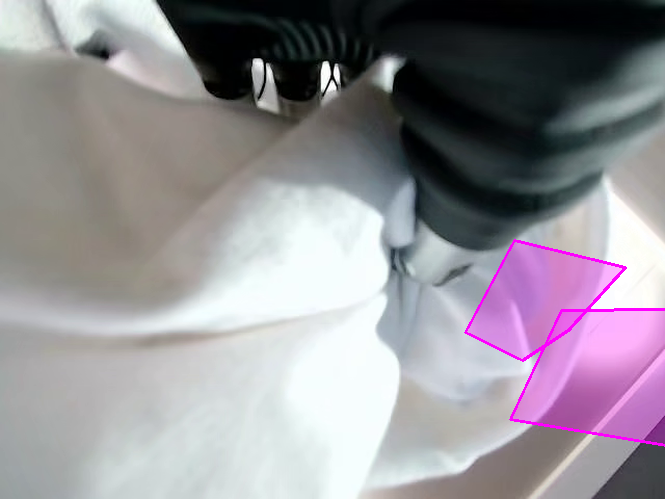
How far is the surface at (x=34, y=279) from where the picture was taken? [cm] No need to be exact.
9 cm
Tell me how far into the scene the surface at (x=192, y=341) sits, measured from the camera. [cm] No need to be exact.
9 cm
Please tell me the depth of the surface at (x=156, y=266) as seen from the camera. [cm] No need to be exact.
9 cm
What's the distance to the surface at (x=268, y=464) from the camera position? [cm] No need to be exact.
9 cm
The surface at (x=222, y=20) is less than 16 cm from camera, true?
yes
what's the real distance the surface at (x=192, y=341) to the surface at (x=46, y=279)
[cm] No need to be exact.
5 cm
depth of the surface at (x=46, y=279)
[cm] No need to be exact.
9 cm
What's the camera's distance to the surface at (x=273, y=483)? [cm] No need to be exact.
9 cm
